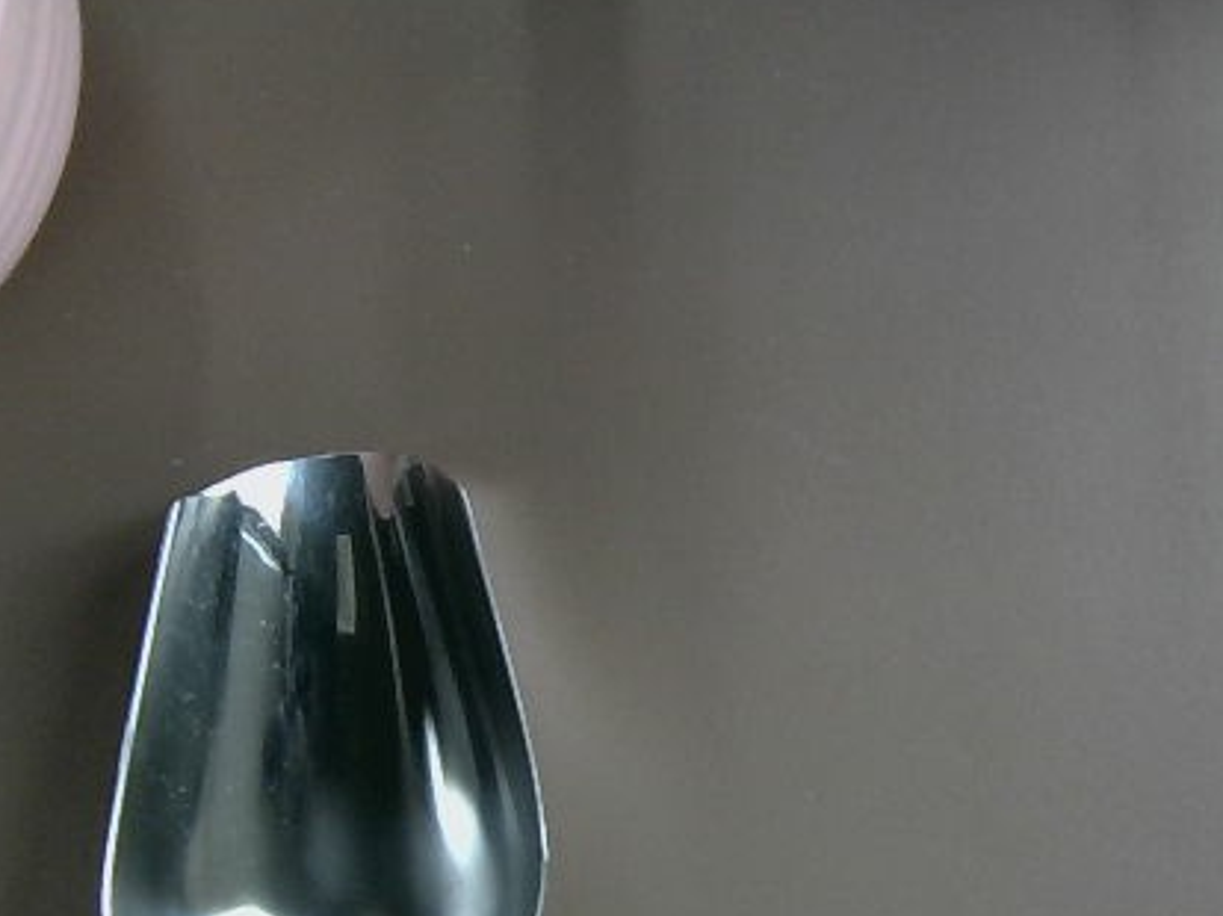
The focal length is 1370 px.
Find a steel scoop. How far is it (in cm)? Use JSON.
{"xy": [323, 861], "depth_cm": 31.3}
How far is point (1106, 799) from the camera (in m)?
0.340
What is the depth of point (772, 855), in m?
0.339
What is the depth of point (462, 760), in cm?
31.4
